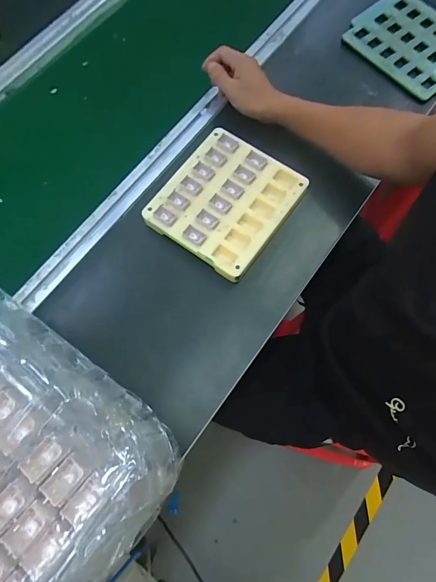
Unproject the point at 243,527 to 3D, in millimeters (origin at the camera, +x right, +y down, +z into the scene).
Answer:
(84, 748, 1013)

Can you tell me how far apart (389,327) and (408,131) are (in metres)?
0.263

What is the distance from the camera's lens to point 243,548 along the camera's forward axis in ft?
3.213

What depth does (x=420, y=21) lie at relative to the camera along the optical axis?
26.07 inches

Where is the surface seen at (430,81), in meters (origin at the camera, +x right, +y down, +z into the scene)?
(0.381, -0.371, 0.615)

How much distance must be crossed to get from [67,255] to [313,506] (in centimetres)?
105.8

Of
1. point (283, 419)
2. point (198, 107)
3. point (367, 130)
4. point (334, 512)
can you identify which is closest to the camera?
point (367, 130)

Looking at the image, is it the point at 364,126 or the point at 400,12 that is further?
the point at 400,12

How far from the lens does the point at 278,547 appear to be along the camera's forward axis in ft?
3.228

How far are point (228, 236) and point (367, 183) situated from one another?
24.2 centimetres

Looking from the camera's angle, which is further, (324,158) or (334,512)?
(334,512)

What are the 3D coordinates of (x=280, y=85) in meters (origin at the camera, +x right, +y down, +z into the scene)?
(0.117, -0.373, 0.644)

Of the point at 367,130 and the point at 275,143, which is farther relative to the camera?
the point at 275,143

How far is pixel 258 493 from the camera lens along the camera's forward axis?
106.8 centimetres

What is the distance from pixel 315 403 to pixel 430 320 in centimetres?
30.9

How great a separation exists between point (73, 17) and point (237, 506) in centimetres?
131.4

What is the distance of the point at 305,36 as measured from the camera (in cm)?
67.2

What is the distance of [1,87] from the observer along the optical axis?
66.7cm

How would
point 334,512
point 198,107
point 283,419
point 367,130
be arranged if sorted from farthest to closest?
point 334,512, point 198,107, point 283,419, point 367,130

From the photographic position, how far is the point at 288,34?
0.670 metres

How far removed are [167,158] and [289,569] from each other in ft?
3.823

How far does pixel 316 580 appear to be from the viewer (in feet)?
3.118

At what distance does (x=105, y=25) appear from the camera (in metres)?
0.748
